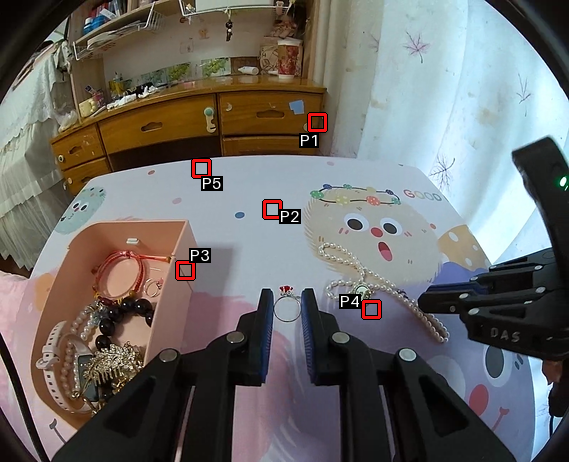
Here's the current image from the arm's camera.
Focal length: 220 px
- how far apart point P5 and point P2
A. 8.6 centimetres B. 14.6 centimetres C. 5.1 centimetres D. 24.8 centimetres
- B. 14.6 centimetres
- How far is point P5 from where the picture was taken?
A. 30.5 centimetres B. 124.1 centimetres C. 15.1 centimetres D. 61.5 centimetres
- A. 30.5 centimetres
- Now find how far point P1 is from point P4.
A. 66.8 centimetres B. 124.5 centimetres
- A. 66.8 centimetres
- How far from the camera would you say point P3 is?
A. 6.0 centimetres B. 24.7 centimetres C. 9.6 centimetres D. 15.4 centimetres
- D. 15.4 centimetres
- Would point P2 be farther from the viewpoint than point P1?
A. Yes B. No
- B. No
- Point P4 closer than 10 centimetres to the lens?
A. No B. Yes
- A. No
